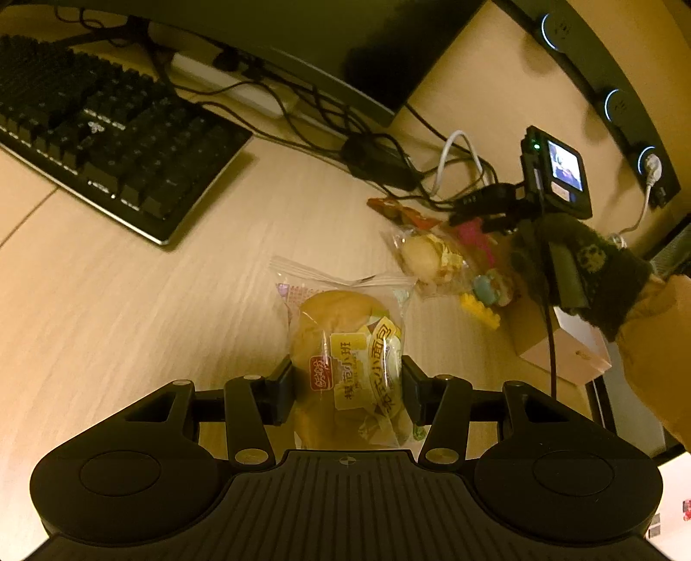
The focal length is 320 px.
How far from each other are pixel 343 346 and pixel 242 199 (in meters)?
0.177

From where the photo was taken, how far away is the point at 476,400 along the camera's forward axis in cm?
9.0

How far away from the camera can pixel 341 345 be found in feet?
0.437

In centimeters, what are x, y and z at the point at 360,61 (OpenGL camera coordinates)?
(1.0, 20.2, -24.0)

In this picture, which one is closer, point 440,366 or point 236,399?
point 236,399

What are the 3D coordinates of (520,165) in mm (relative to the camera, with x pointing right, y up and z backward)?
(265, 191, -430)

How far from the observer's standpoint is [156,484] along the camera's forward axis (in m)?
0.047

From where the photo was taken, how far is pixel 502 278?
14.39 inches

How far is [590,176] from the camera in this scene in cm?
41.6

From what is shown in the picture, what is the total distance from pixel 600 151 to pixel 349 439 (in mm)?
562

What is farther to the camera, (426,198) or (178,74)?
(426,198)

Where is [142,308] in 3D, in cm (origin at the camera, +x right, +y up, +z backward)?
(-11.8, -1.2, -15.9)

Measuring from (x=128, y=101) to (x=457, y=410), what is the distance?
0.926 ft

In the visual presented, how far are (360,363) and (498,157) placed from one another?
17.07 inches

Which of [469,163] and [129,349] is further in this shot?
[469,163]

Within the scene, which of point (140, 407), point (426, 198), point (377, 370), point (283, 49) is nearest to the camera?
point (140, 407)

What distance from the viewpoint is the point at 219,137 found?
21.7 centimetres

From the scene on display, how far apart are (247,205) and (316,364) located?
17.2cm

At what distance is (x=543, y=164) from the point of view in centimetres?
24.8

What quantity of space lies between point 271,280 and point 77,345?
0.451 ft

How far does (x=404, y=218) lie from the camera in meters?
0.354

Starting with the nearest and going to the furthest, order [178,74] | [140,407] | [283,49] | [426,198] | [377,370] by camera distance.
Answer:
[140,407] < [377,370] < [283,49] < [178,74] < [426,198]

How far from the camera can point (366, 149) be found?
0.370 metres
